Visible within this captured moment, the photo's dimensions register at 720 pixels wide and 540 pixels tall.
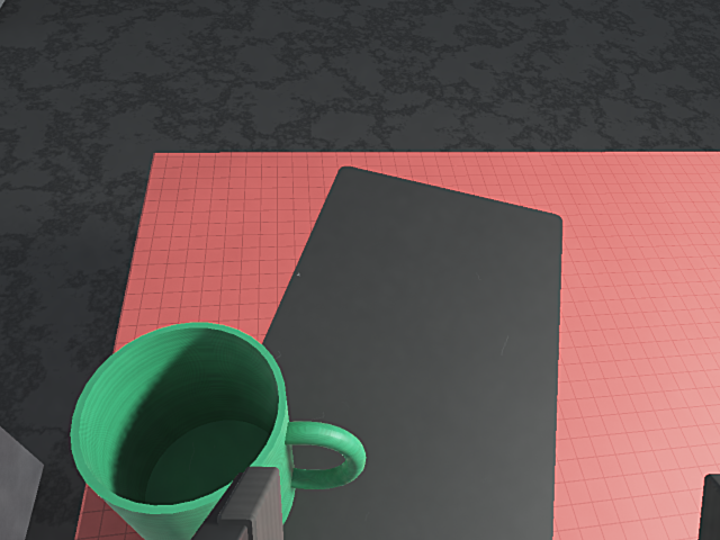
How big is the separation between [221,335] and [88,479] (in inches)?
3.00

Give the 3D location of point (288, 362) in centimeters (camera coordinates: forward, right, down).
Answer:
(36.7, -4.7, 6.1)

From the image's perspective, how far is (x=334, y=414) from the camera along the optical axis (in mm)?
346

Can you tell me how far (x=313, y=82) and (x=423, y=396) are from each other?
1.607 meters

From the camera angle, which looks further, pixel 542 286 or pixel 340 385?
pixel 542 286

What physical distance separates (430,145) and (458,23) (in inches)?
30.62

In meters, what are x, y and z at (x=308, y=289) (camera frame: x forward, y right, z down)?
(0.405, -0.037, 0.014)

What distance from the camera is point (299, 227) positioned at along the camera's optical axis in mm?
443

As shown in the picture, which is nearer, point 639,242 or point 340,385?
point 340,385

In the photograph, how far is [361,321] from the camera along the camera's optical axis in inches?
15.36

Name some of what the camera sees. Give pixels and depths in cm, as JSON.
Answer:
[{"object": "mug", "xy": [194, 428], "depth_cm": 33.2}]

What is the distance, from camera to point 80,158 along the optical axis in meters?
1.509

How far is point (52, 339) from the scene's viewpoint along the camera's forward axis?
3.841ft

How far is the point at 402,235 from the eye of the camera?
0.443 m

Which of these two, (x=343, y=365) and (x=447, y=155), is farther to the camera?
(x=447, y=155)

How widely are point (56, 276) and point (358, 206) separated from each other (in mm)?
1048

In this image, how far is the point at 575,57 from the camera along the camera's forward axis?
2.015 metres

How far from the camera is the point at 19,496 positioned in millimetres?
930
